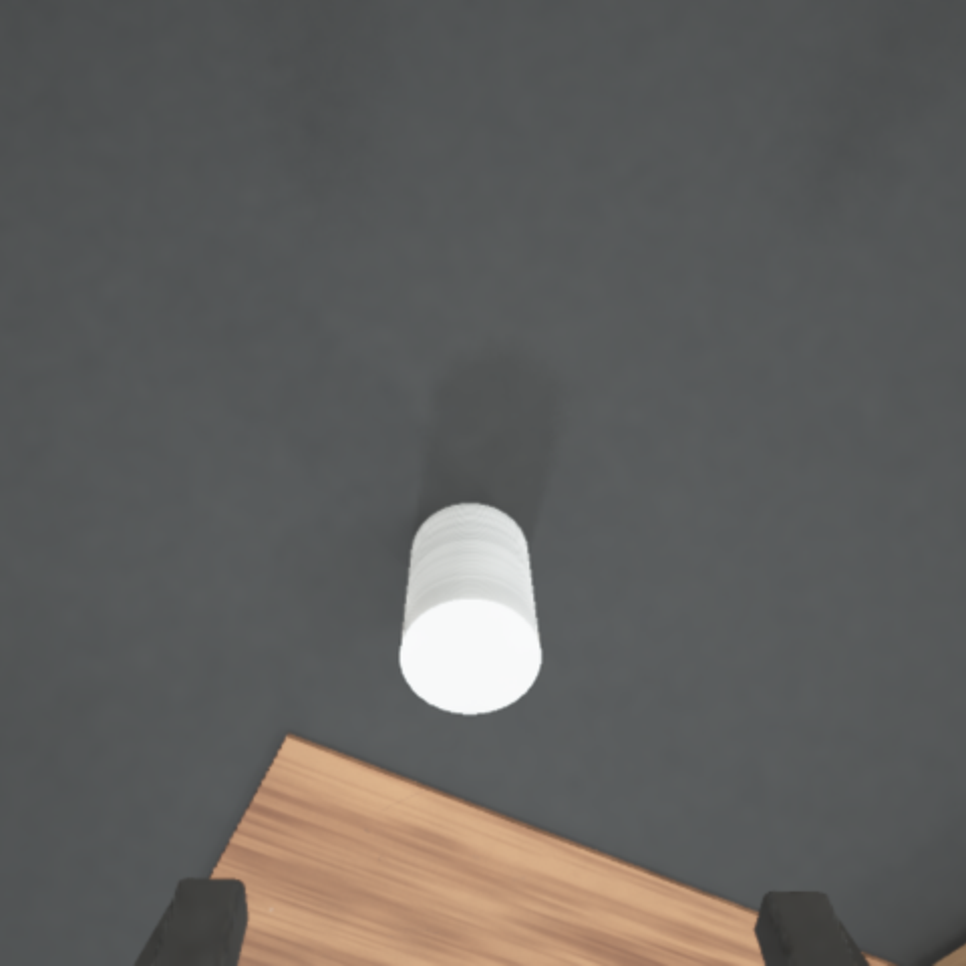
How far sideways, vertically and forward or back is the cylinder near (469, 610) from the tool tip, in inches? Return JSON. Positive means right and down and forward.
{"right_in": -0.2, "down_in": -0.6, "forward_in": 2.0}
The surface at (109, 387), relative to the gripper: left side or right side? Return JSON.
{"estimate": "left"}
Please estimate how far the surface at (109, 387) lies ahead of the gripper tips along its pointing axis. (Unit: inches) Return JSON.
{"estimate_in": 3.6}
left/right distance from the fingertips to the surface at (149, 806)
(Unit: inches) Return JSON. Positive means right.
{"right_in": -3.6}
